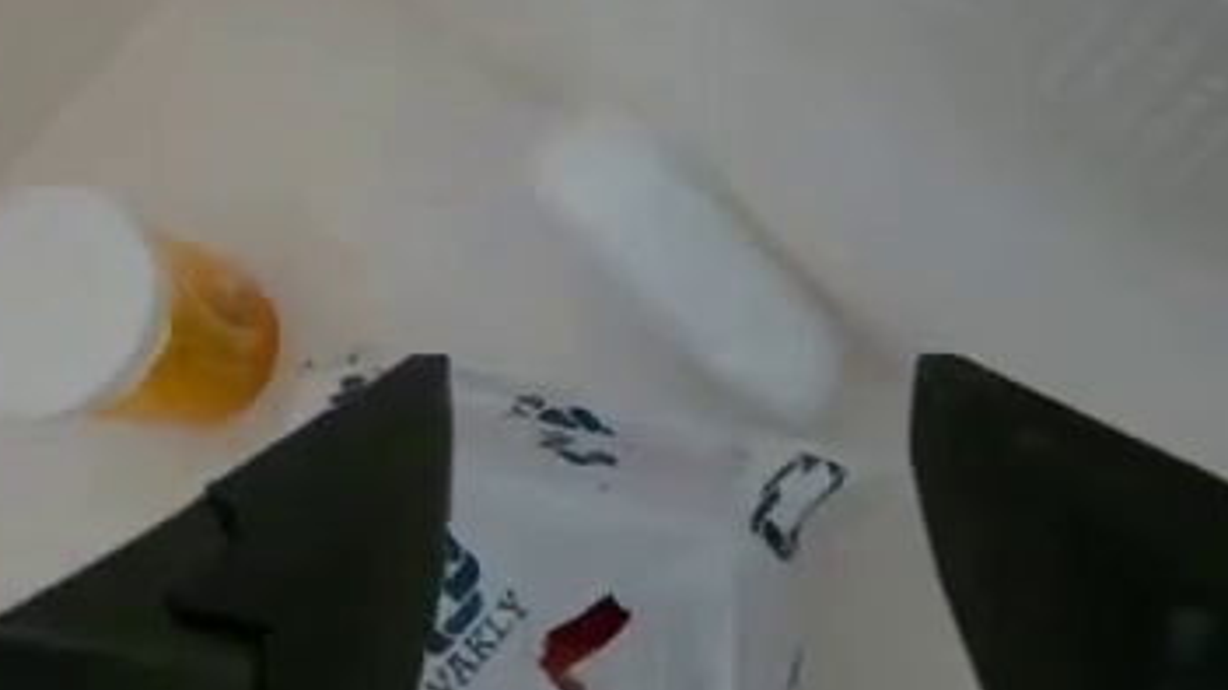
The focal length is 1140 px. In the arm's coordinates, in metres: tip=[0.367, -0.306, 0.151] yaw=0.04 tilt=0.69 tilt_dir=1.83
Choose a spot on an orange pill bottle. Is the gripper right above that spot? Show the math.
Orange pill bottle: at (103, 313)
Going straight down, the gripper lands at: (735, 493)
Gap right in the image ≈ -0.117 m
Gap up in the image ≈ 0.032 m
Image right, in the arm's axes = (cos(yaw), sin(yaw)) = (cos(0.04), sin(0.04)) = (0.999, 0.040)
Image up, in the arm's axes = (-sin(yaw), cos(yaw)) = (-0.040, 0.999)
Move = gap right · image right + gap up · image up = -0.117 · (0.999, 0.040) + 0.032 · (-0.040, 0.999) = (-0.118, 0.027) m
New position = tip + move = (0.367, -0.306) + (-0.118, 0.027) = (0.249, -0.279) m
Distance to move = √((-0.118)² + 0.027²) = 0.121 m
Lined up (within 0.02 m)? 0.121 ≥ 0.02, so no
